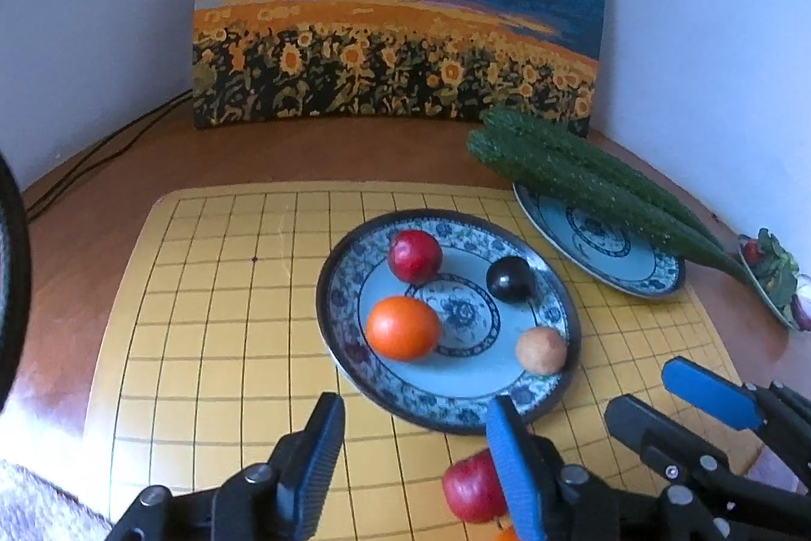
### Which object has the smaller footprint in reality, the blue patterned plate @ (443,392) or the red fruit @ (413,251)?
The red fruit

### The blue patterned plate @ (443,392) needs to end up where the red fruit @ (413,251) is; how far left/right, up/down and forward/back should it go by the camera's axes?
1.4 centimeters left; 7.0 centimeters up; 1.8 centimeters forward

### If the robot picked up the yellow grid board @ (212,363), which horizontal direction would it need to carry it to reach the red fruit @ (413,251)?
Right

